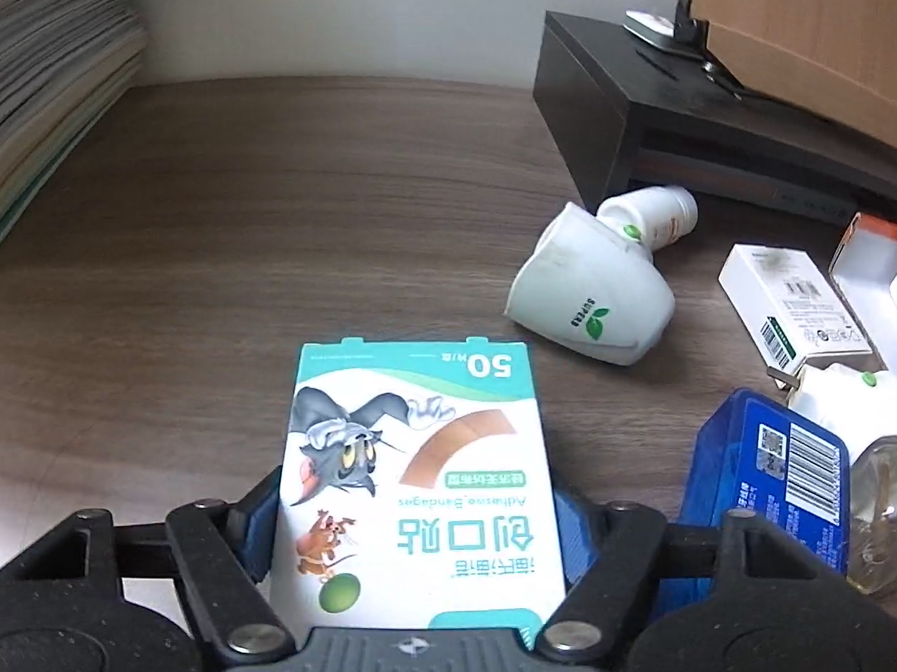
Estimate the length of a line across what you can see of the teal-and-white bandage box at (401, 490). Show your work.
Real size ≈ 6.6 cm
Edges: (280, 489), (551, 492)
Size in pixels = sqrt((551 - 280)^2 + (492 - 489)^2) = 271 px
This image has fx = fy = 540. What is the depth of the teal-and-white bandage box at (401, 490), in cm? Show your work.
Distance = focal length * real size / size in pixels = 540 * 6.6 / 271 = 13.2 cm
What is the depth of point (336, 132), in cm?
33.0
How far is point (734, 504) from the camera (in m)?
0.135
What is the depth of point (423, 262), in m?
0.245
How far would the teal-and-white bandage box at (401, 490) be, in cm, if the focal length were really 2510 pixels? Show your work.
Distance = focal length * real size / size in pixels = 2510 * 6.6 / 271 = 61.1 cm
